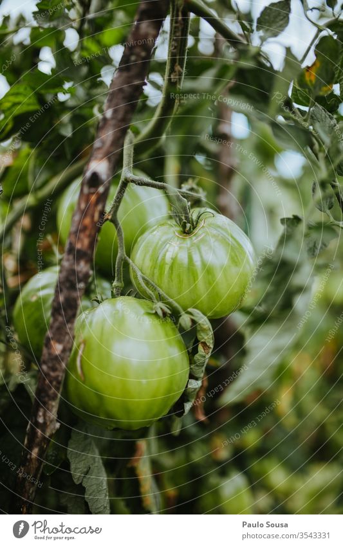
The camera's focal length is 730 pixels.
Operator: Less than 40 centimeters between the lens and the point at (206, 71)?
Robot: no
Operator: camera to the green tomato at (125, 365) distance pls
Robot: 45.3 centimeters
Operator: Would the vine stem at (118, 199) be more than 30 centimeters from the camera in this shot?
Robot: yes
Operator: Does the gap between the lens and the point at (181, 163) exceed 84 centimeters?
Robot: no
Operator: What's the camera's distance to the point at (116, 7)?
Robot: 53.7 centimeters
